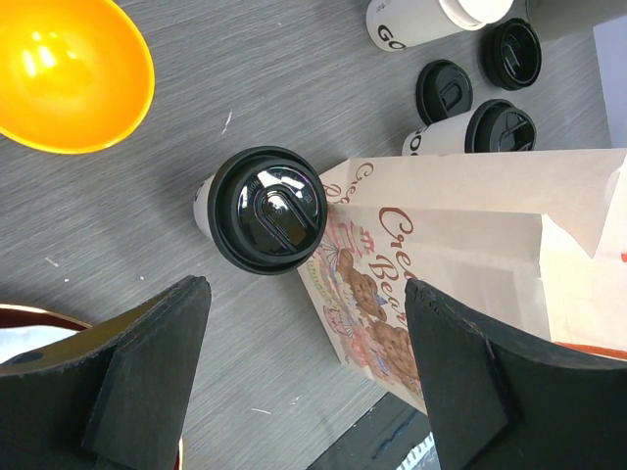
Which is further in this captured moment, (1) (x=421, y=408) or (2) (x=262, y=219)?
(1) (x=421, y=408)

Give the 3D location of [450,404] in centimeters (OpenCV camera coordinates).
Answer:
(3.6, 4.5, 10.1)

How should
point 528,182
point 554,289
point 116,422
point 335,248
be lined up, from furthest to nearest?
1. point 335,248
2. point 528,182
3. point 554,289
4. point 116,422

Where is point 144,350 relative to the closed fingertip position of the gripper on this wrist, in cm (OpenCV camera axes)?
(-3.7, 0.9, -5.8)

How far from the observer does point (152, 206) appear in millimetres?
331

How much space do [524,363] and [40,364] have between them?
0.278 ft

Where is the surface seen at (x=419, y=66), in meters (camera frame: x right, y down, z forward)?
(0.128, -0.209, 0.466)

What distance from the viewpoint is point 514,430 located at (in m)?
0.070

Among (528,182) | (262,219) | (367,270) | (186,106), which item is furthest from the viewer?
(186,106)

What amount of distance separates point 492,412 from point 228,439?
0.370 meters

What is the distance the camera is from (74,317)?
308mm

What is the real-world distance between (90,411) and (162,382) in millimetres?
33

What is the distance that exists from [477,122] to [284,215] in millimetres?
221

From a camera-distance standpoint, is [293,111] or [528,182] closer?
[528,182]

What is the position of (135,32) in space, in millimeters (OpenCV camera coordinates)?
(-123, -140, 261)

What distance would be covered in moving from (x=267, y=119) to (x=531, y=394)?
0.351 m

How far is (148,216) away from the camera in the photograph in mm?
330

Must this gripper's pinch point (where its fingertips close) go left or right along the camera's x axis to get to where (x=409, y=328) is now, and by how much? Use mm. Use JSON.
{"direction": "right", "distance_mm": 38}

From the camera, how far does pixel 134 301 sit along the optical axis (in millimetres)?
330

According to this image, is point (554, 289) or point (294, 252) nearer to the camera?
point (554, 289)

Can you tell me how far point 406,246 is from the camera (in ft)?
0.768

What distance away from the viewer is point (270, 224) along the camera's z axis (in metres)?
0.255

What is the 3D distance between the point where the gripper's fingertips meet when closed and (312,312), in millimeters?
279

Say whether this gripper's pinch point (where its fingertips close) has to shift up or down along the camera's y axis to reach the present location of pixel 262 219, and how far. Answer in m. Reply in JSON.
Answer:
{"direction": "up", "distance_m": 0.029}

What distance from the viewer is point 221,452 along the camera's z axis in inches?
15.04

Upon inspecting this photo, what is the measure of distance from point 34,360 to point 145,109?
0.240 metres

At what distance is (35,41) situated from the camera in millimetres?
263
